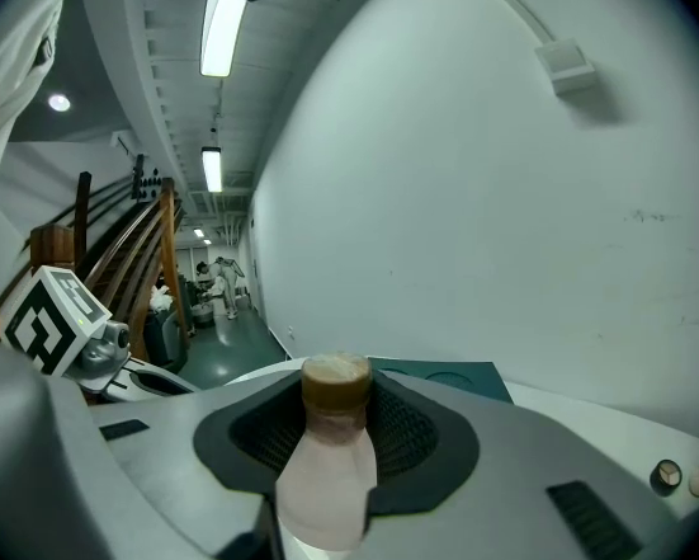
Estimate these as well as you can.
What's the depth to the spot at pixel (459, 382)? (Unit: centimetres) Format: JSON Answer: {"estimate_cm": 25.4}
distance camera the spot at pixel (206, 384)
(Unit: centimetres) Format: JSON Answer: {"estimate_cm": 160.8}
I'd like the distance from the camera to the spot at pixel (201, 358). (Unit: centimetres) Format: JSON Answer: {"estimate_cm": 212.0}
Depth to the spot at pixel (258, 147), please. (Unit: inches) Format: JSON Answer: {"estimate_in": 88.1}
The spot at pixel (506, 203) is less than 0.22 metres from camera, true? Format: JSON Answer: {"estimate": false}
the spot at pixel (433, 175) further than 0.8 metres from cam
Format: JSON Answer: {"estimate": false}
